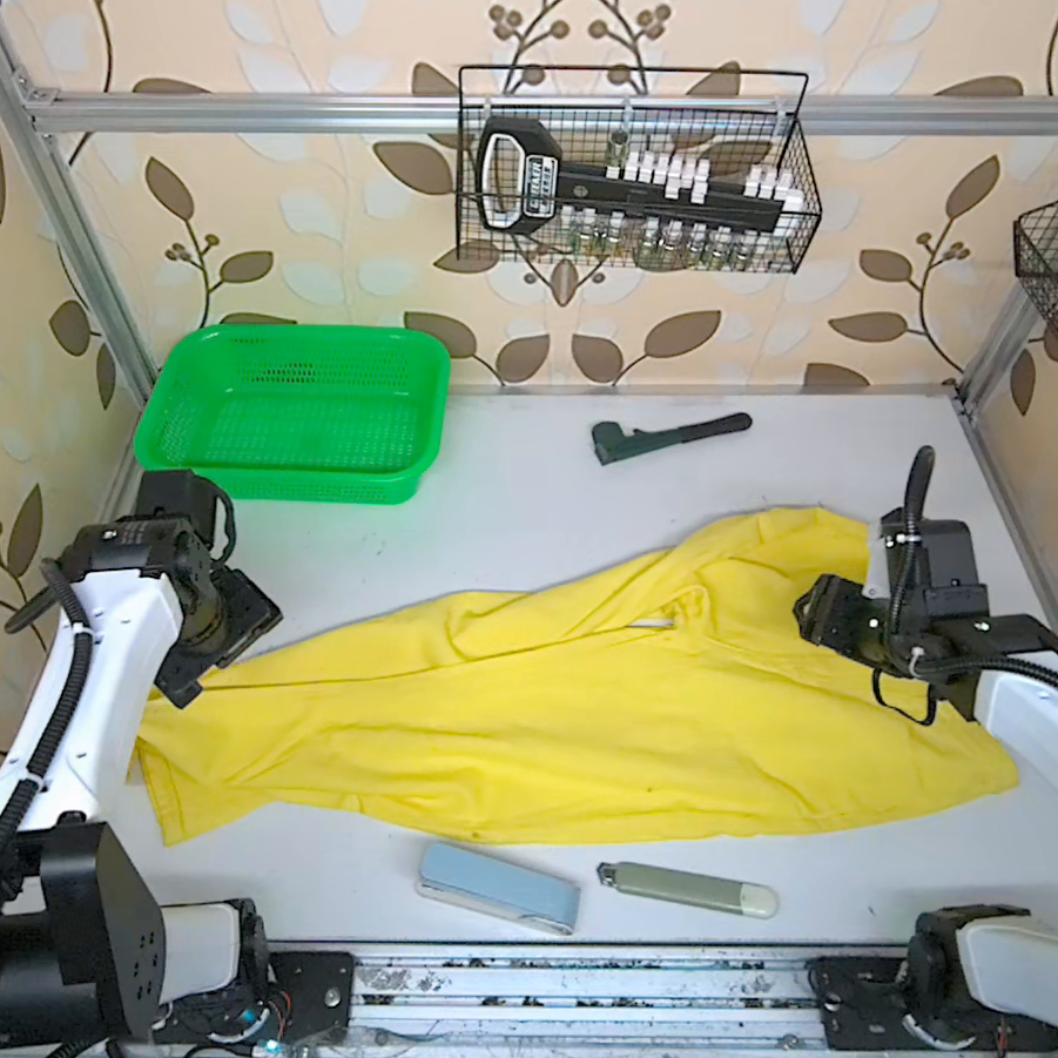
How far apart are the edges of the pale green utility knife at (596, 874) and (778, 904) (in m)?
0.17
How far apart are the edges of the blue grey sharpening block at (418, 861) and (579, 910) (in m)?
0.15
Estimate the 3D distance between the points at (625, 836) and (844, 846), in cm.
22.0
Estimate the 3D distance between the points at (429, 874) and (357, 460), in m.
0.55
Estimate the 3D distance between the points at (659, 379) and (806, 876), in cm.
68.2
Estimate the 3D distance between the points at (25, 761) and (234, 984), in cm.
30.4
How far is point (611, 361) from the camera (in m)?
1.23
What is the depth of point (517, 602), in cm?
99.1
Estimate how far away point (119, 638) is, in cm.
51.4
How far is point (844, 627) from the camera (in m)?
0.79
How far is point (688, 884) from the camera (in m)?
0.82
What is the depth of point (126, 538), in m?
0.58
